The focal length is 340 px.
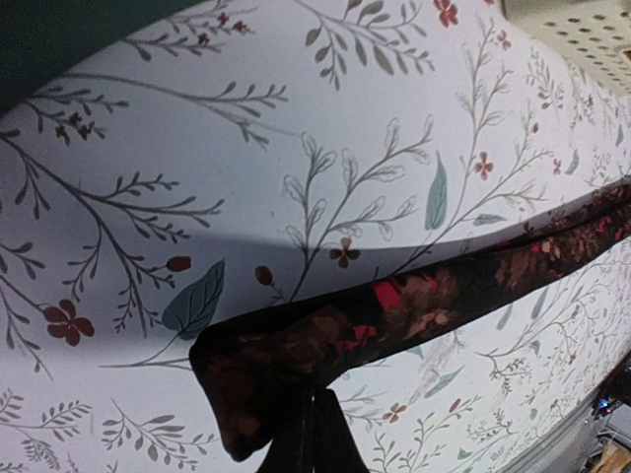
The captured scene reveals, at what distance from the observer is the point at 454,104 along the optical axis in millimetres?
138

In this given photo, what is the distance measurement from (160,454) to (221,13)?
180mm

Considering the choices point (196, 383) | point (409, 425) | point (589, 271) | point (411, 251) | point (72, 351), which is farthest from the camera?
point (589, 271)

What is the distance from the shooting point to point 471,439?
211 mm

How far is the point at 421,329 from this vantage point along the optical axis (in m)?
0.137

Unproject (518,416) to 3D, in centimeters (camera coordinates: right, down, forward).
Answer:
(19.0, 17.0, 23.9)

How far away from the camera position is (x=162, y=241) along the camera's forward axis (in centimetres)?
10.5

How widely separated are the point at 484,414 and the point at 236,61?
0.273 meters

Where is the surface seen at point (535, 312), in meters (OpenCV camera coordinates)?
(0.163, 0.059, 0.203)

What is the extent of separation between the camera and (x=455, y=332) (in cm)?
16.8

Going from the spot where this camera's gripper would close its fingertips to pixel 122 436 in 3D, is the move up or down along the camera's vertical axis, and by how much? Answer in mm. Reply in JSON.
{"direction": "down", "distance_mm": 36}

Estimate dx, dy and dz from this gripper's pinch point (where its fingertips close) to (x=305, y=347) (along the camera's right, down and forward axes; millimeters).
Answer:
(-3, -14, 13)

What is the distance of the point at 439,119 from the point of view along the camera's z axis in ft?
0.447

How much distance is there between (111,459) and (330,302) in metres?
0.125

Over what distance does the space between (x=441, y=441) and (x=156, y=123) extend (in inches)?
9.84

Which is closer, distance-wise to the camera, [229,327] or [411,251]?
[229,327]

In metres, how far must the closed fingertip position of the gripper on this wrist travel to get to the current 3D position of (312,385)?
0.012

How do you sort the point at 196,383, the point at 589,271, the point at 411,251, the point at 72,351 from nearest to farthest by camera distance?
the point at 72,351 → the point at 196,383 → the point at 411,251 → the point at 589,271

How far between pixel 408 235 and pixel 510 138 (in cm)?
8.6

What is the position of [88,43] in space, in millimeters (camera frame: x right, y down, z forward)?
(-71, -59, 78)

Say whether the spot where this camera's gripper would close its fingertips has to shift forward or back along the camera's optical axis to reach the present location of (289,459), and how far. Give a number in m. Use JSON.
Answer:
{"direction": "back", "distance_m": 0.034}

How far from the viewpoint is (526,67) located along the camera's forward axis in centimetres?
15.5

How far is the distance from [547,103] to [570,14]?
0.229 ft

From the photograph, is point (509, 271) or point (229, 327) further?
point (509, 271)

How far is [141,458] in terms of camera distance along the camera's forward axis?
115 millimetres

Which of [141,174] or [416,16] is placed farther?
[416,16]

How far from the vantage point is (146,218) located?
3.98 inches
